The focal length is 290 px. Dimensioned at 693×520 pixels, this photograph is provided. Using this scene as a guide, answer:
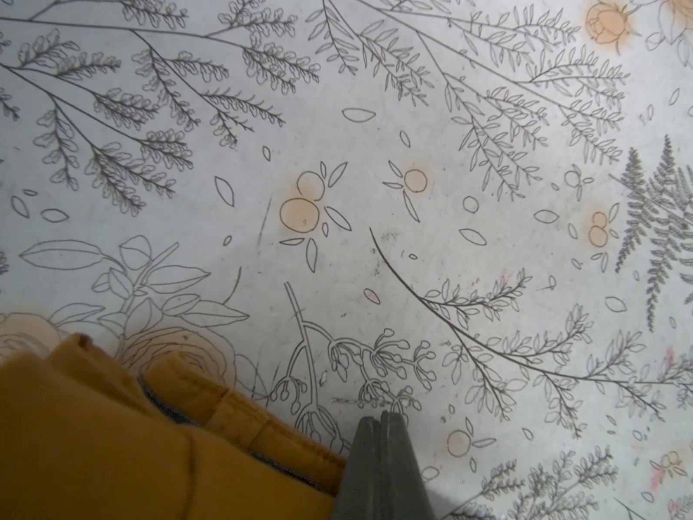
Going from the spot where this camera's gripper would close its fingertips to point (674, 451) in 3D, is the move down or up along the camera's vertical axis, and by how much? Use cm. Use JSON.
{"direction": "down", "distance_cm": 2.2}

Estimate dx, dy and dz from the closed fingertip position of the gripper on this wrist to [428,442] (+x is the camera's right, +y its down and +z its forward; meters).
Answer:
(0.019, 0.008, 0.003)

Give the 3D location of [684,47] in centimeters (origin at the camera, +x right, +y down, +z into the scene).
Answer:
(14.2, -8.4, 10.8)

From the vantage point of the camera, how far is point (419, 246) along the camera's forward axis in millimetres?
100

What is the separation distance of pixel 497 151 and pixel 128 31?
125 mm

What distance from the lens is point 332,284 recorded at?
9.7 centimetres

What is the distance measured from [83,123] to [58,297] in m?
0.048

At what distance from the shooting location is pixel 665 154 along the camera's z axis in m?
0.106

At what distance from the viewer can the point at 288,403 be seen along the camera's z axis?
95 mm

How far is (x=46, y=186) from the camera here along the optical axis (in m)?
0.093

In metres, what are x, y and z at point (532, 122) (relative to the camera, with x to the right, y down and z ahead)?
(0.071, -0.048, 0.103)

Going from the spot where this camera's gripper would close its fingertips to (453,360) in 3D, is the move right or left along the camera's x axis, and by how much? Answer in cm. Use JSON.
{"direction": "right", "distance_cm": 2.8}

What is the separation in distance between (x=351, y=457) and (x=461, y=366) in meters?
0.048

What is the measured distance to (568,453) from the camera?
0.101 meters

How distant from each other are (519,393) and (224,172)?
0.124 m

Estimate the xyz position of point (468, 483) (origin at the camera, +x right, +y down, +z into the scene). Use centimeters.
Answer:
(4.3, 7.3, 9.8)

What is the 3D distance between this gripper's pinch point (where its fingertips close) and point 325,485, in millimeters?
22

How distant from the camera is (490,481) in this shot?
0.325 ft

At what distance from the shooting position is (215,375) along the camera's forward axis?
3.68 inches

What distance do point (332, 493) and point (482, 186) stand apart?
0.354ft

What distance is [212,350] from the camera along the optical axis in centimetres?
9.4
